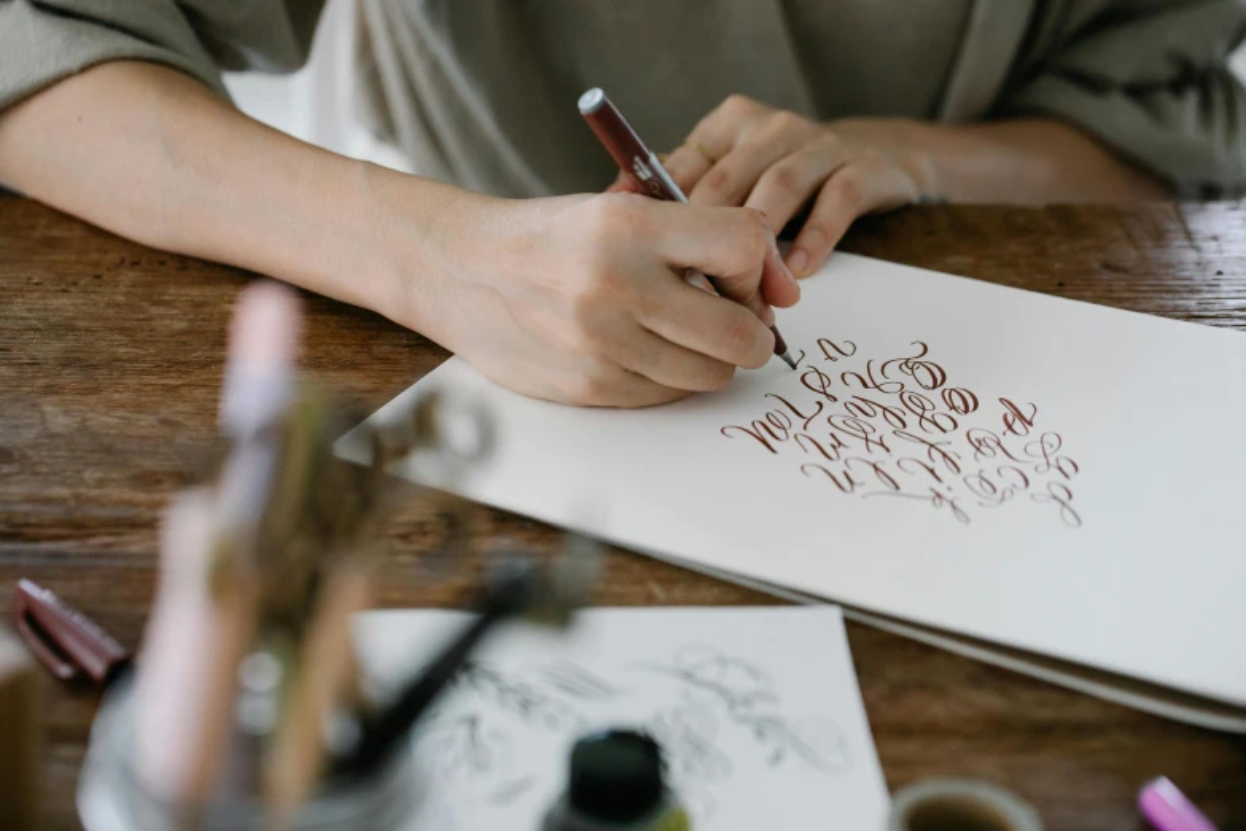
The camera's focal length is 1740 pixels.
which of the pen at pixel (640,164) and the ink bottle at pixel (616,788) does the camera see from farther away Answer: the pen
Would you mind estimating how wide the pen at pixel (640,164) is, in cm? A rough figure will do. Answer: 1 cm
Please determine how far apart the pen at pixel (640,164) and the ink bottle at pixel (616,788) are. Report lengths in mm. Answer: 302 mm
